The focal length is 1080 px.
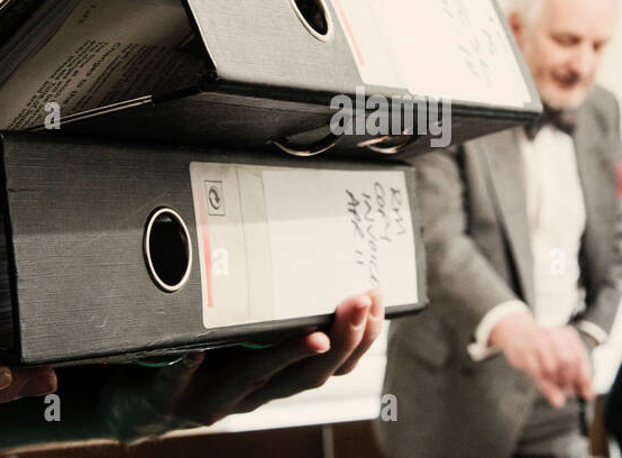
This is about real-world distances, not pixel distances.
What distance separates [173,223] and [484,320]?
1.42m

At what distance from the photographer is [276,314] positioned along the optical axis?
376 millimetres

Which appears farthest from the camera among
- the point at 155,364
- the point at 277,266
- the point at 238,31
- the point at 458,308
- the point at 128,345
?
the point at 458,308

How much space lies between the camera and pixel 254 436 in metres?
3.30

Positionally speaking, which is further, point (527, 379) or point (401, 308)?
point (527, 379)

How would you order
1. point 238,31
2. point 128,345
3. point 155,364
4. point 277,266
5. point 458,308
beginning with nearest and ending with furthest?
point 238,31, point 128,345, point 277,266, point 155,364, point 458,308

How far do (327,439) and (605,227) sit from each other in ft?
5.01

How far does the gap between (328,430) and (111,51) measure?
3.09 m

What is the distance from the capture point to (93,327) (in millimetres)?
307

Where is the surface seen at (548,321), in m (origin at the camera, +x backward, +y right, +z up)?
(-2.00, 0.44, -0.17)

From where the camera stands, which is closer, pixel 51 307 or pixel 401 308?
pixel 51 307

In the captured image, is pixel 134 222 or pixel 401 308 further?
pixel 401 308

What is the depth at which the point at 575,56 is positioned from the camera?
2.01 meters

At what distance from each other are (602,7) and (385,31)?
1825 millimetres

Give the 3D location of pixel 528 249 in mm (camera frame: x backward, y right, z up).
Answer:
(-1963, 398, -38)

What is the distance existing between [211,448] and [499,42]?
9.74 feet

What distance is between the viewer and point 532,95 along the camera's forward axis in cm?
41

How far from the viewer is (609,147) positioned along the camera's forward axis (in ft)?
6.93

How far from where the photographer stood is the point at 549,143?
207cm

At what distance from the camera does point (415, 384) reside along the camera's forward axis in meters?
1.93

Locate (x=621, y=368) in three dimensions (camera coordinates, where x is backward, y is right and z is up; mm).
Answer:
(-2255, 654, -294)

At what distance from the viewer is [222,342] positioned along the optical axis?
36 cm

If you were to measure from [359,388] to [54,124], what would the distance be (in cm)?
341
